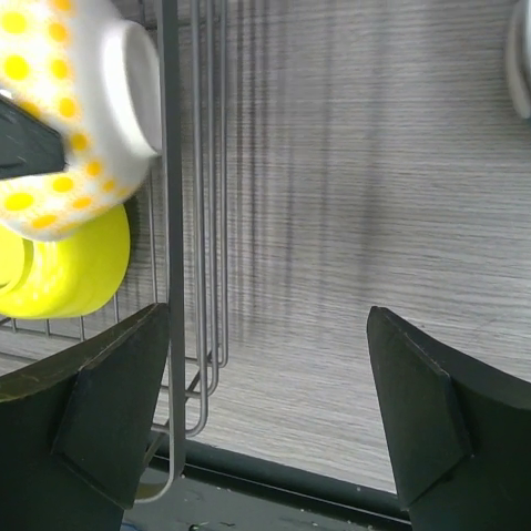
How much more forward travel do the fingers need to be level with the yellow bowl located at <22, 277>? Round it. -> Around 6 cm forward.
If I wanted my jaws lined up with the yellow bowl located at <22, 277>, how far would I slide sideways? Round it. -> Approximately 13 cm to the left.
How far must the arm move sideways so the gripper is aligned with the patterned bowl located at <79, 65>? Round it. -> Close to 7 cm to the left.
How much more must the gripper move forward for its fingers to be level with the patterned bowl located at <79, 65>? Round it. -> 7 cm ahead.
